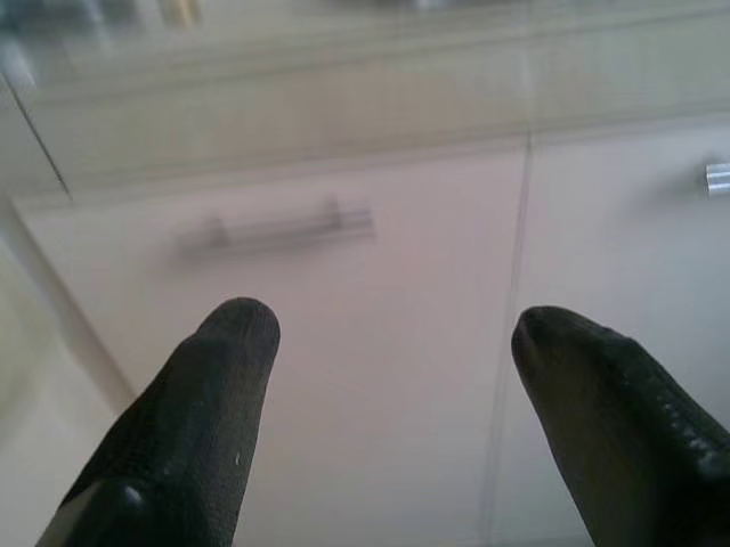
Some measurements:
From this vantage point, how far off is the spot at pixel (420, 204)? Give it in millimeters. Reply in plain English.
Estimated at 367 millimeters.
Which of the two, the spot at pixel (679, 413) or the spot at pixel (309, 255), is further from the camera? Reply in plain English.
I'd go with the spot at pixel (309, 255).
Who's closer to the camera, the spot at pixel (303, 92) or the brushed metal bar handle near (280, 227)? Reply in plain English.
The closer one is the spot at pixel (303, 92).
Measure how far the brushed metal bar handle near (280, 227) and the spot at pixel (679, 413) are from each other. Give it in millimeters. Reply in plain English.
Looks like 333 millimeters.
